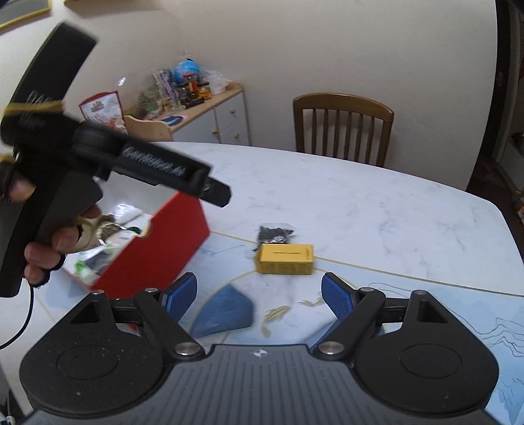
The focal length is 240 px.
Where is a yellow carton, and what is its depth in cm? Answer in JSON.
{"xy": [275, 259], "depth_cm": 31.5}
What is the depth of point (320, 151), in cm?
116.2
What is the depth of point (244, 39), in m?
0.945
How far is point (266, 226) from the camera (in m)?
0.397
